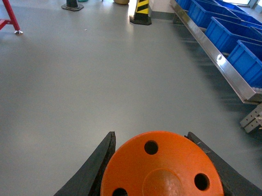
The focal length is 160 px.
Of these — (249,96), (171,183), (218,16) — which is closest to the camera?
(171,183)

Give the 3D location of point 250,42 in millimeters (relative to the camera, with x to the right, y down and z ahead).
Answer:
(1029, -522, 1430)

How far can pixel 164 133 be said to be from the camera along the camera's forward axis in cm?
6.9

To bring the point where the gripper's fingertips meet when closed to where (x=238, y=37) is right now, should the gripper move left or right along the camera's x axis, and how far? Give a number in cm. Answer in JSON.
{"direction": "right", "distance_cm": 88.5}

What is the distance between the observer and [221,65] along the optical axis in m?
1.40

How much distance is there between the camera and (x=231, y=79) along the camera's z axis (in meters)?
1.29

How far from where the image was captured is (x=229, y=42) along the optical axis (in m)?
1.42

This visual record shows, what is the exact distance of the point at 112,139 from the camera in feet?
0.31

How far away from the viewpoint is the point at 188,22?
6.373 ft

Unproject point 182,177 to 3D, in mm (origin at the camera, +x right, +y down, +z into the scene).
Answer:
(19, 31, 66)

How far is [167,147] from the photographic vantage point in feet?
0.22

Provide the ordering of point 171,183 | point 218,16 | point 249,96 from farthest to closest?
point 218,16 > point 249,96 > point 171,183

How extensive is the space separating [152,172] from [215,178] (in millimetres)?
23

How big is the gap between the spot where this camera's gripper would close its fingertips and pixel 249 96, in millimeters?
1320

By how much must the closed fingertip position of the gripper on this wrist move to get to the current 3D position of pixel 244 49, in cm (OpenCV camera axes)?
(83.3, -41.9, 113.9)

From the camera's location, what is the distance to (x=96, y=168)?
0.07 metres

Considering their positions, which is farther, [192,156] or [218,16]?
[218,16]

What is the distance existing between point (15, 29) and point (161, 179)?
8.221 feet

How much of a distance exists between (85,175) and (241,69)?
1488 millimetres

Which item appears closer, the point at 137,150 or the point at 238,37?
the point at 137,150

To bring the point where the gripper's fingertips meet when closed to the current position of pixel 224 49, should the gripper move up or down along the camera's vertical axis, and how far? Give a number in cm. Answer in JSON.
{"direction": "up", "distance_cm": 49.3}

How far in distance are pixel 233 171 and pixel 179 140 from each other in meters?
0.03

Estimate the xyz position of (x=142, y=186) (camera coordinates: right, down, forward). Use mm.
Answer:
(3, 32, 61)

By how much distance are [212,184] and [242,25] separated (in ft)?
7.17

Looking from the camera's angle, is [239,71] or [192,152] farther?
[239,71]

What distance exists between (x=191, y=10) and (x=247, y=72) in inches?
44.93

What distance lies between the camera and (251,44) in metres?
1.33
